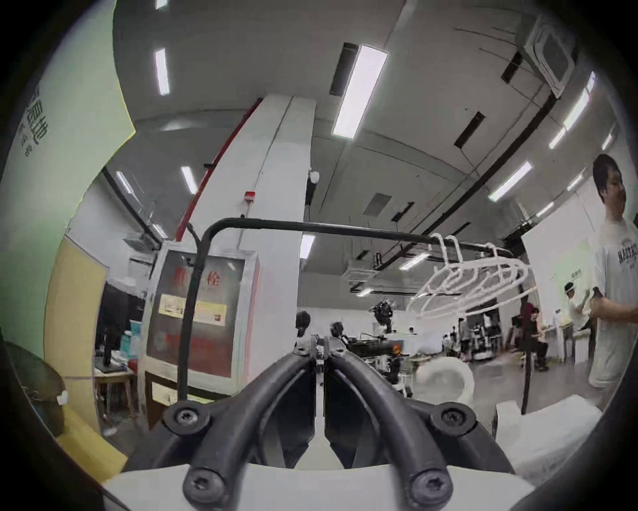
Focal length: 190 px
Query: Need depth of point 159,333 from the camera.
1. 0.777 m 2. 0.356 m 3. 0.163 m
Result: 1. 0.777 m
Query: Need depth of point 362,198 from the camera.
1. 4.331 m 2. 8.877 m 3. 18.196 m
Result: 1. 4.331 m
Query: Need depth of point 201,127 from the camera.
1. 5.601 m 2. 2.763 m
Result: 2. 2.763 m
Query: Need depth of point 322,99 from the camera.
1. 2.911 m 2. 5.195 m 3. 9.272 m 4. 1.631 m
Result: 1. 2.911 m
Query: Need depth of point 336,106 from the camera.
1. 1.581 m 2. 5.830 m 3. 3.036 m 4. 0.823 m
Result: 3. 3.036 m
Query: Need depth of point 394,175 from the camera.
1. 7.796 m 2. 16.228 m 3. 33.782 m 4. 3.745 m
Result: 4. 3.745 m
